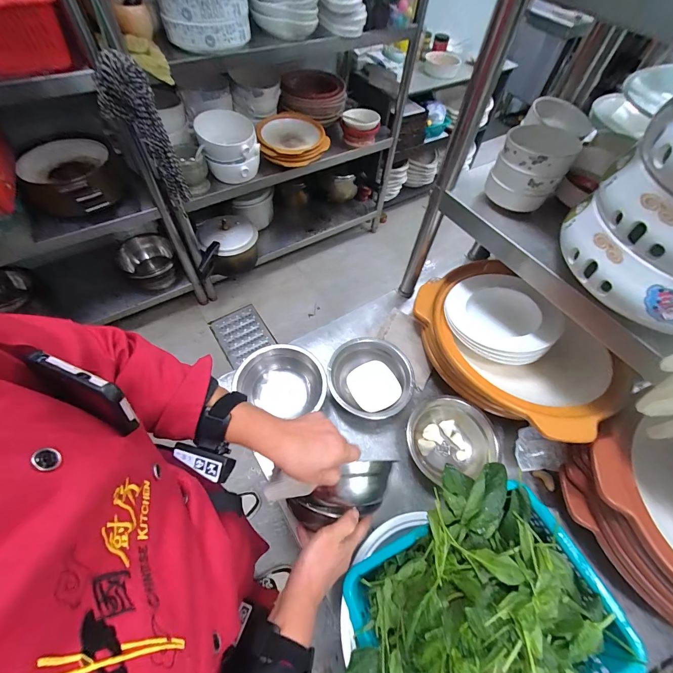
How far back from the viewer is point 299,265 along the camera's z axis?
1.981 meters

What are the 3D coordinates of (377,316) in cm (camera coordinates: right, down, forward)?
(10.4, -5.0, 81.7)

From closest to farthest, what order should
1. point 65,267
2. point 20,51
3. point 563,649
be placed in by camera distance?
1. point 563,649
2. point 20,51
3. point 65,267

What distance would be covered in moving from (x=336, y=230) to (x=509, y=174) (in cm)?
150.1

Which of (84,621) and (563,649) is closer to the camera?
(84,621)

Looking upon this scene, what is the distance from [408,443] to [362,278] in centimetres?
159.2

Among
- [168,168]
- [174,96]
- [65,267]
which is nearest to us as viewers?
[168,168]

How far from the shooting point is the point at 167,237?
1.554 metres

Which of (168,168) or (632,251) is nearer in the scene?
(632,251)

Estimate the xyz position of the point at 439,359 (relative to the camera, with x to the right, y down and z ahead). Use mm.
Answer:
(219, 49, 688)

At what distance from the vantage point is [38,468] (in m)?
0.186

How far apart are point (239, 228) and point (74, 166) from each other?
63.1 cm

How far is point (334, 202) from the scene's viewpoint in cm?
204.6

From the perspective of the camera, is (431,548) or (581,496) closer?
(431,548)

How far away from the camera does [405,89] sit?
1.673 m

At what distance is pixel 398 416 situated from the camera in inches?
26.54

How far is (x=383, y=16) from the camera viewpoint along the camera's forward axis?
126.2cm

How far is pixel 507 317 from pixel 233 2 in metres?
1.109

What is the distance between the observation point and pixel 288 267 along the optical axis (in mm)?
1976

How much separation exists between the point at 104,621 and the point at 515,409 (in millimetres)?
559

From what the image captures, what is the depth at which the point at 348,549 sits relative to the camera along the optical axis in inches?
16.83

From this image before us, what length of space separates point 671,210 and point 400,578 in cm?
52.7

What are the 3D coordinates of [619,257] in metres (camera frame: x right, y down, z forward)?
(0.342, -0.095, 0.393)
